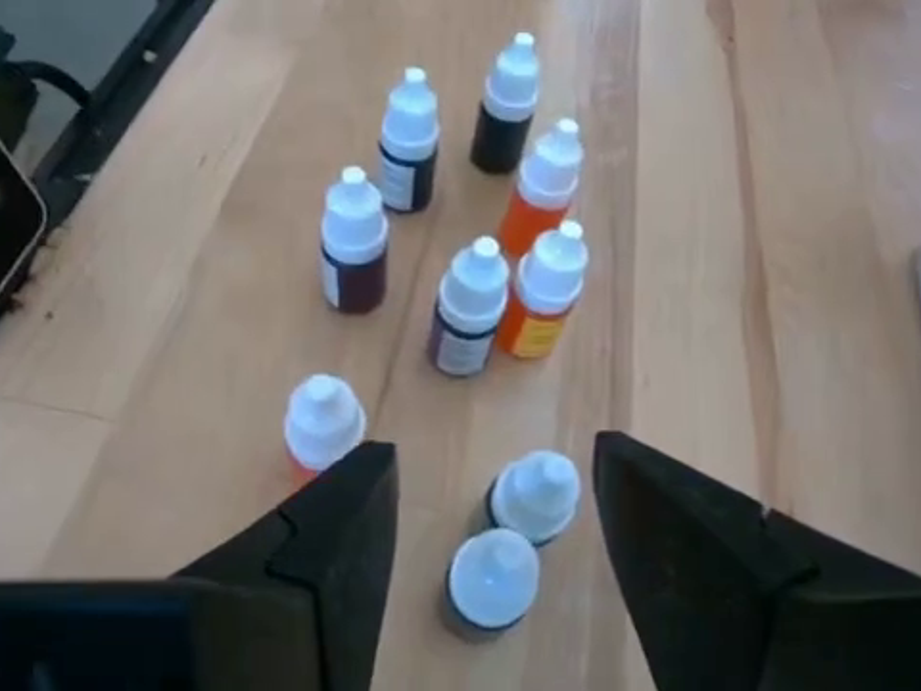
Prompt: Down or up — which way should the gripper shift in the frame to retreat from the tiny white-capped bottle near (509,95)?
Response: down

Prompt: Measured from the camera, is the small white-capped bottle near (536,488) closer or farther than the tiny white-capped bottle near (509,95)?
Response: closer

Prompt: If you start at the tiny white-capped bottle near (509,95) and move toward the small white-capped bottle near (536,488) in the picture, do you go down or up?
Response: down

